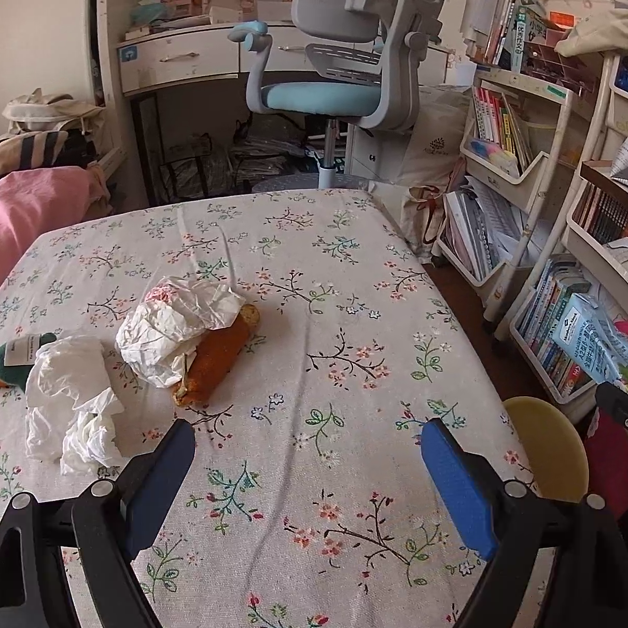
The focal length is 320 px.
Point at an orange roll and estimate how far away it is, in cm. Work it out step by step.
Location: (212, 363)
Endpoints: (198, 345), (233, 365)
Size in the image = sqrt((233 - 198)^2 + (365 - 345)^2) = 40 px
Physical size ≈ 2.7 cm
Distance from the camera = focal length * physical size / size in the image = 320 * 2.7 / 40 = 21.6 cm
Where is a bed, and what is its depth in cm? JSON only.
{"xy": [288, 291], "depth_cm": 26.9}
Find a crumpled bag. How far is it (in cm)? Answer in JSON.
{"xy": [173, 332], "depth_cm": 18.8}
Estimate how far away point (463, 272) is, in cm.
82.7
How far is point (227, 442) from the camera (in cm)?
17.8
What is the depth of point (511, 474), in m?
0.154
